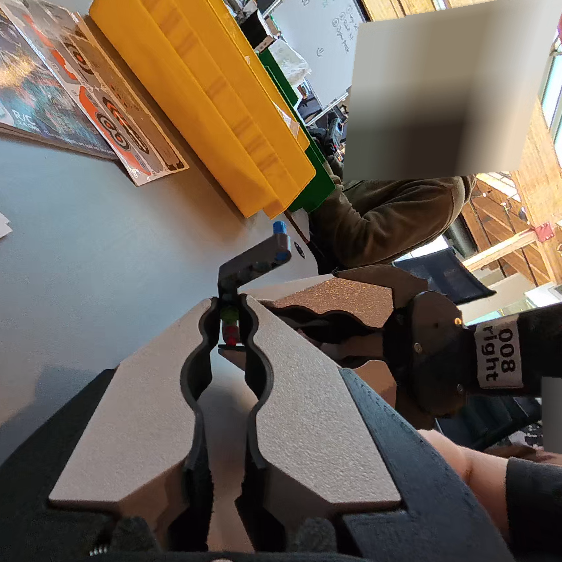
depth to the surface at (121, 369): 3.5 inches
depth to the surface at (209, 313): 4.6 inches
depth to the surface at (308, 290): 7.1 inches
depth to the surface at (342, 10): 135.4 inches
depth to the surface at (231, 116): 16.6 inches
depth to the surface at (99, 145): 10.3 inches
